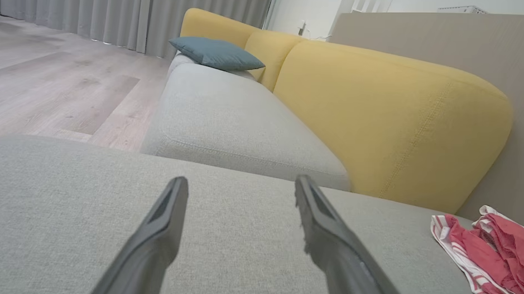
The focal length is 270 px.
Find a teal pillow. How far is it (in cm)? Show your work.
Position in the image: (218, 54)
Edge pixels: (169, 41), (264, 66)
Apparent size = √((264 - 169)² + (66 - 41)²) = 98 px
Real size ≈ 65.0 cm
Depth = focal length · real size / apparent size = 270 · 65.0 / 98 = 179.1 cm
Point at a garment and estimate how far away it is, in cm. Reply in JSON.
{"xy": [520, 274], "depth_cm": 33.3}
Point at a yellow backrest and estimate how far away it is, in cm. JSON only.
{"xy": [407, 116], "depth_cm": 67.6}
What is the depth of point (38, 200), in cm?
28.5
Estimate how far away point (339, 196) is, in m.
0.513
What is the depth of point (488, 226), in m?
0.409
